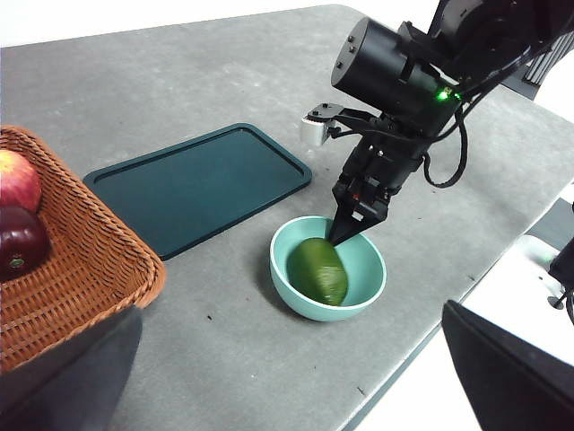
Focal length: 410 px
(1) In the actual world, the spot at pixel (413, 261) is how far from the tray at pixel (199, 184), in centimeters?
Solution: 28.9 cm.
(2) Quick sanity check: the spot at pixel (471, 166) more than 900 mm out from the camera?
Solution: No.
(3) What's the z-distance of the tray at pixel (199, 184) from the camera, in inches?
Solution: 20.9 in.
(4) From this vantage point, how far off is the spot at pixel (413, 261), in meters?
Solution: 0.506 m.
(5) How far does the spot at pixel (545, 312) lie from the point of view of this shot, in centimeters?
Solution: 49.1 cm.
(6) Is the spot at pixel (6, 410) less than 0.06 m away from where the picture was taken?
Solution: No.
